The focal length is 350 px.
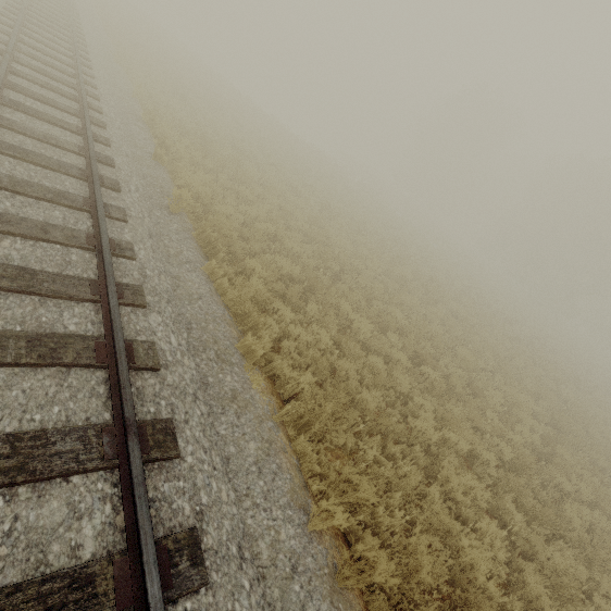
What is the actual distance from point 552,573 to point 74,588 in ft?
23.6

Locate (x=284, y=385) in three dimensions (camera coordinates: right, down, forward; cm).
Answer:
(-37, 137, 599)

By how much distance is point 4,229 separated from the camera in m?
4.31

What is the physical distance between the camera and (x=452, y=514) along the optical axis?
5739 mm

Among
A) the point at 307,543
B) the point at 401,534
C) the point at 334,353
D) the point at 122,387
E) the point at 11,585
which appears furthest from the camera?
the point at 334,353

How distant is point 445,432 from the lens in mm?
7194

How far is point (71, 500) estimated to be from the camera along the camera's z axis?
272cm

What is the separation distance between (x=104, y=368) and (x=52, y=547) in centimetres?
166

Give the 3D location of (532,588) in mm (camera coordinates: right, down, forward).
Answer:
(3362, 4199, 5220)

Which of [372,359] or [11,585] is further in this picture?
[372,359]

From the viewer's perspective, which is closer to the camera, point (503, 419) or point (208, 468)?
point (208, 468)

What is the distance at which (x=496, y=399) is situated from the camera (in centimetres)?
995

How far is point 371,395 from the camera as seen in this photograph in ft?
22.3

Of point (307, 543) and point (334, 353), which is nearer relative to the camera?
point (307, 543)

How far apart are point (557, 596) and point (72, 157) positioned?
1120 cm

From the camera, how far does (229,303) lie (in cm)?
644

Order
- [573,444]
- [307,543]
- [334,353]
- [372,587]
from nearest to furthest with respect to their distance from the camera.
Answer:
1. [307,543]
2. [372,587]
3. [334,353]
4. [573,444]
